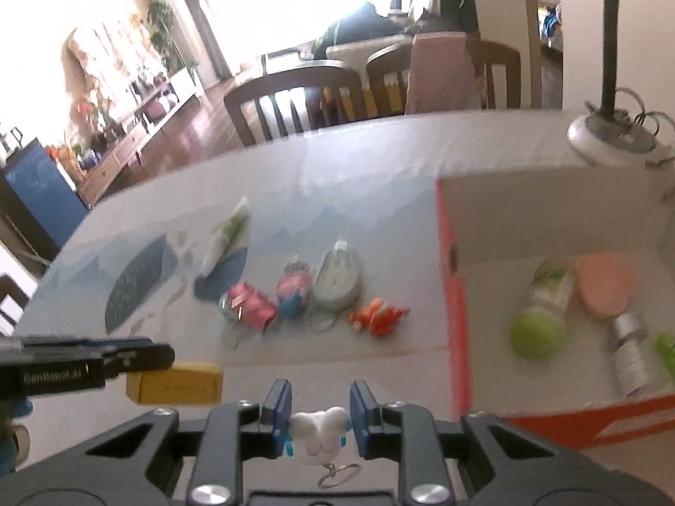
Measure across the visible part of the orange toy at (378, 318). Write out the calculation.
Actual span: about 4.4 cm
Opposite edges: (355, 310), (398, 325)
Span in the image = sqrt((398 - 355)^2 + (325 - 310)^2) = 46 px
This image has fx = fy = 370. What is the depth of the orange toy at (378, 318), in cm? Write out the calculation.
Distance = focal length * actual span / span in the image = 370 * 4.4 / 46 = 35.4 cm
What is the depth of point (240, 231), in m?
0.509
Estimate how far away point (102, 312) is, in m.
0.493
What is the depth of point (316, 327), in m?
0.368
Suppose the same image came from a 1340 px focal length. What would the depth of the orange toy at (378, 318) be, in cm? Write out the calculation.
Distance = focal length * actual span / span in the image = 1340 * 4.4 / 46 = 128.2 cm
